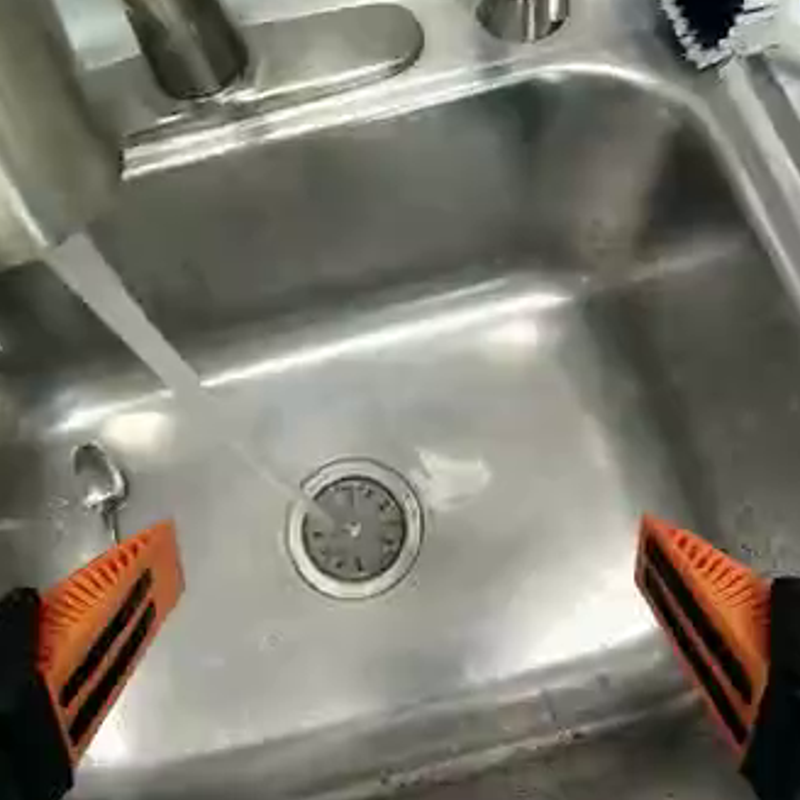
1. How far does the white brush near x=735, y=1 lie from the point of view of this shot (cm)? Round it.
around 29 cm
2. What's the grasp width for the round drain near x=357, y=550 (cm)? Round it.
around 11 cm
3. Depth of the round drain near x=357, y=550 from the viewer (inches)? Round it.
around 19 in
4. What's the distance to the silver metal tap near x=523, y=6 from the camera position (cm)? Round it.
around 33 cm
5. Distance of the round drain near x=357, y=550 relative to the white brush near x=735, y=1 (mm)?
around 429 mm
